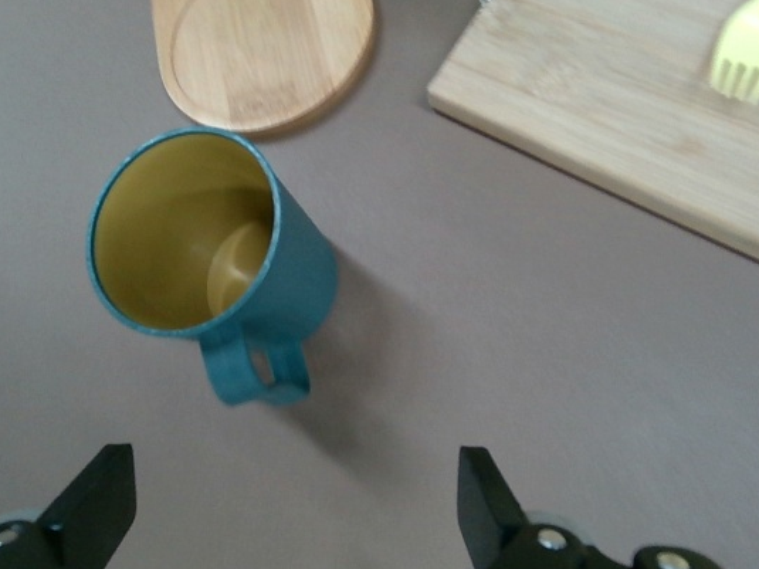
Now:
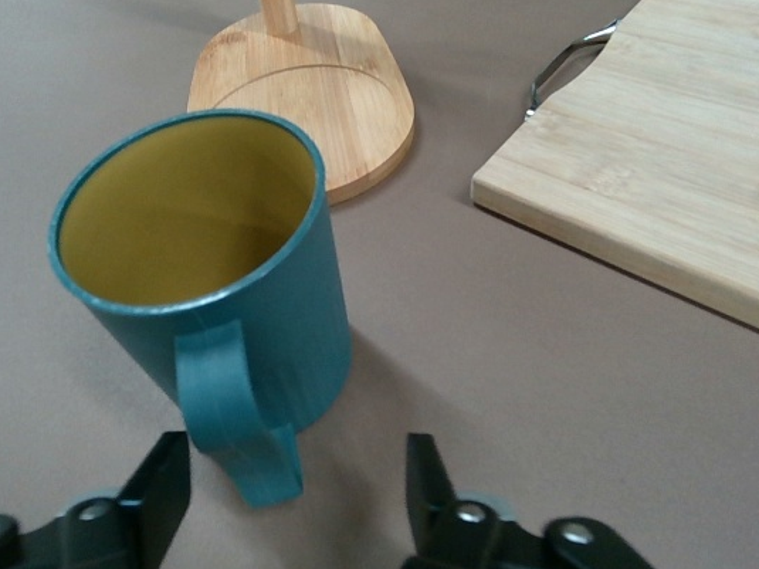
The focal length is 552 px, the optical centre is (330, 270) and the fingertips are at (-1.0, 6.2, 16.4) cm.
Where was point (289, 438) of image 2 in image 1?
[294, 349]
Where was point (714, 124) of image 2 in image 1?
out of view
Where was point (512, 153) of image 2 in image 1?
[465, 57]
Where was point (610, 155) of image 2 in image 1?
[555, 49]
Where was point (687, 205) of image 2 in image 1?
[618, 104]
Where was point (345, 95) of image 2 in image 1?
out of view
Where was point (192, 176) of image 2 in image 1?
[179, 171]
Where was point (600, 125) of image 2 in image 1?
[550, 10]
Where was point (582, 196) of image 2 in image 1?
[525, 103]
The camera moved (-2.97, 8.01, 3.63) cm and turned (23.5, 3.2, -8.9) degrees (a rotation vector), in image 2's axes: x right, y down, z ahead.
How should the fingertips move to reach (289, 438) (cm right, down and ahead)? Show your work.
Same point in image 1: (294, 349)
Lens distortion: small
Without the rotation = (294, 349) rotated by (-23.5, -3.2, 8.9) degrees = (221, 600)
Shift in y = 600 − 438 = 162 px
Pixels from centre = 600 − 270 = 330 px
Depth = (focal length × move down − pixels from centre × move ahead) ÷ shift = (552 × 8.01 − 330 × 3.63) ÷ 162 = (4421.52 − 1197.9) ÷ 162 = 3223.62 ÷ 162 = 19.9 cm
Right of the camera = (x − centre x) × depth ÷ focal length = (289 − 330) × 19.9 ÷ 552 = -1.5 cm
Down from the camera = (y − centre y) × depth ÷ focal length = (438 − 270) × 19.9 ÷ 552 = 6.1 cm
From the fingertips = (right, down, depth) − fingertips = (-1.5, 6.1, 19.9) − (-1.0, 6.2, 16.4) = (-0.5, -0.1, 3.5) cm
Between the fingers? no
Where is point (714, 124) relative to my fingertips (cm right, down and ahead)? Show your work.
Same point in image 1: out of view, so can't triangulate
Depth by eye ≈ 26.3 cm
Right of the camera ≈ 18.5 cm
Down from the camera ≈ -7.0 cm
From the fingertips = (right, down, depth) − fingertips = (18.5, -7.0, 26.3) − (-1.0, 6.2, 16.4) = (19.5, -13.2, 9.9) cm
Between the fingers? no
